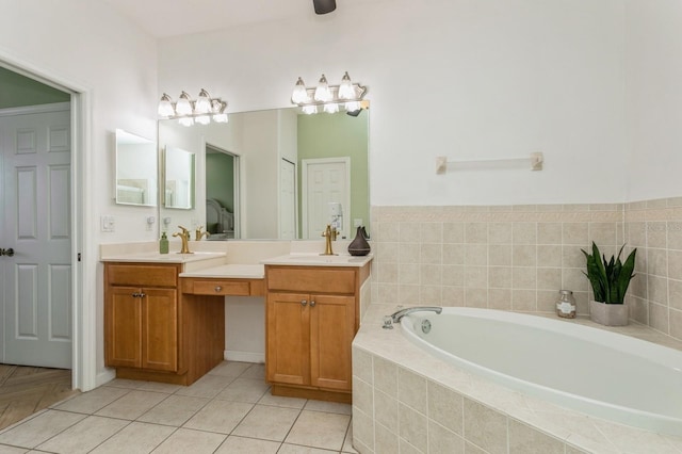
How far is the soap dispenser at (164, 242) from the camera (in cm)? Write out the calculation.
Endpoints: (163, 230), (163, 254)
Real size ≈ 18.8 cm
Apparent size = 254 - 230 = 24 px
Focal length ≈ 330 px
Distance from the camera = focal length * real size / apparent size = 330 * 18.8 / 24 = 258.5 cm
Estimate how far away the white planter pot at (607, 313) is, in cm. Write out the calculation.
Endpoints: (589, 312), (628, 317)
Real size ≈ 22.0 cm
Apparent size = sqrt((628 - 589)^2 + (317 - 312)^2) = 39 px
Distance from the camera = focal length * real size / apparent size = 330 * 22.0 / 39 = 186.2 cm
